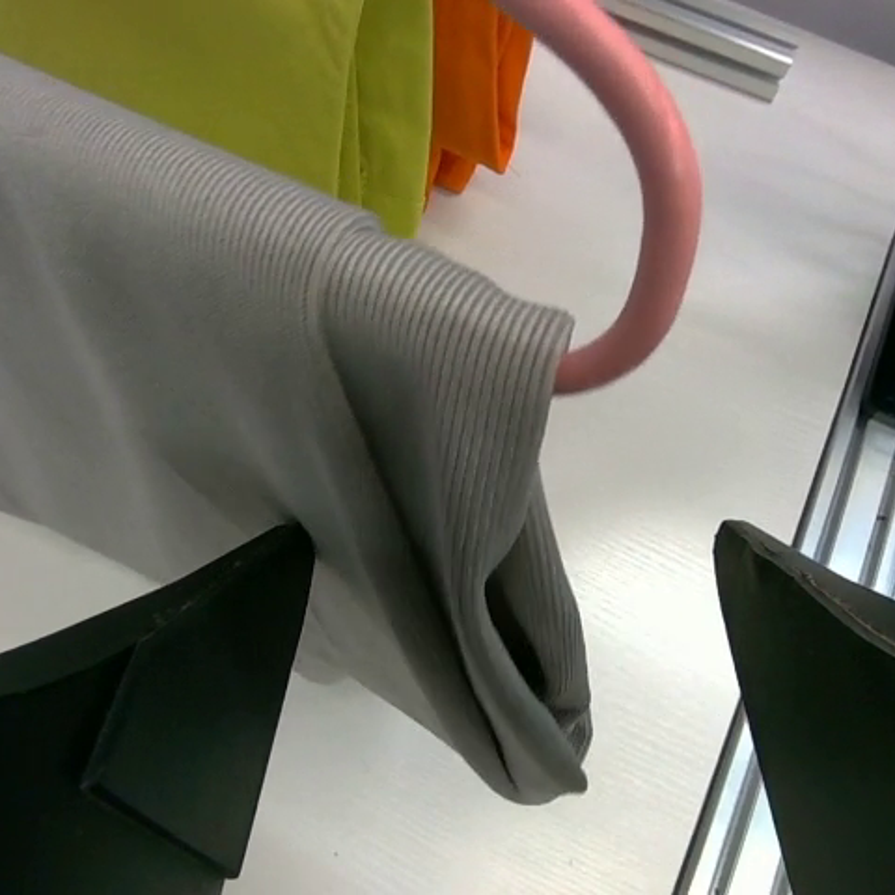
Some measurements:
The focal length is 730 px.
What is the depth gap between the gripper fingertips and the cloth at x=481, y=47, along the approach direction only? 300 mm.
Given the gripper's current pointing direction, how far ahead of the fingertips is the yellow-green garment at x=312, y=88? 224 mm.
Relative to my gripper, is the cloth at x=481, y=47 on the left or the right? Left.
The yellow-green garment sits on which side of the fingers, left or right? Left.
